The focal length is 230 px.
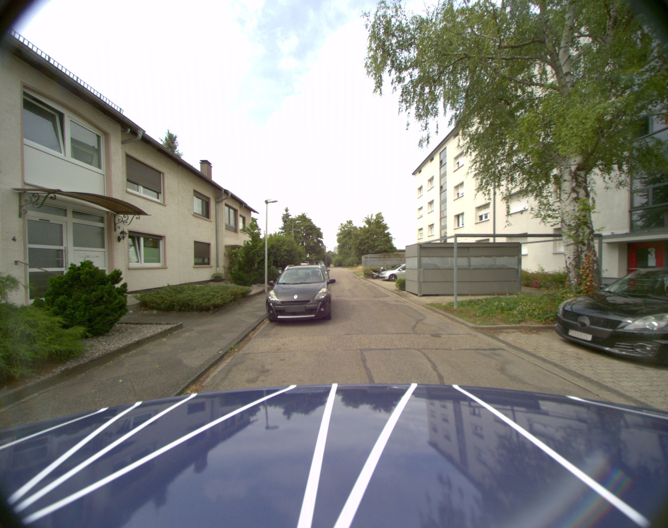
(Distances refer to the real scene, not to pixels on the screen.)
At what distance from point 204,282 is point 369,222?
21901 mm

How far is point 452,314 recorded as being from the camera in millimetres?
6998

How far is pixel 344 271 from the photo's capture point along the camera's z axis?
35.7m

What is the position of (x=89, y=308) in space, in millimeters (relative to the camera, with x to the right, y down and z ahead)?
(-4019, 688, 3828)

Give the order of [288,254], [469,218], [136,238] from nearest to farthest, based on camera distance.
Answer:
[136,238] → [469,218] → [288,254]

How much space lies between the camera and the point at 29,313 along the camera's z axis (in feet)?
11.4

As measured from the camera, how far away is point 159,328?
5.63 meters

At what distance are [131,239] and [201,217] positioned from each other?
473 centimetres

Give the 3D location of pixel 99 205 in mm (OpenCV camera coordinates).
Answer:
(-6798, -1747, 6763)

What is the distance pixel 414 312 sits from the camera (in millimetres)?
8004

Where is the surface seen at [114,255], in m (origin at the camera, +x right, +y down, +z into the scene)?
(-6.78, -0.35, 7.19)

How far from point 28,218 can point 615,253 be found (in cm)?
1923

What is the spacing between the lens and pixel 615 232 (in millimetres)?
9852

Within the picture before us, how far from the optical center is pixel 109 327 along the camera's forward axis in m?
4.03

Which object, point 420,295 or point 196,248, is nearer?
point 420,295

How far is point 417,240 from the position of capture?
106 feet

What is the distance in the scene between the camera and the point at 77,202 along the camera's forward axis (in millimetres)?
6134

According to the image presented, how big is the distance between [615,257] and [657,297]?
24.6 feet

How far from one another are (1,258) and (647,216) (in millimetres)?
20544

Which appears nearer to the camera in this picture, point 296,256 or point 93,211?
point 93,211

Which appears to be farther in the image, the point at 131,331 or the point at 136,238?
the point at 136,238

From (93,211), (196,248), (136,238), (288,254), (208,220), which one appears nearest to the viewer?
(93,211)

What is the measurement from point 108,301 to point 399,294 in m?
10.5
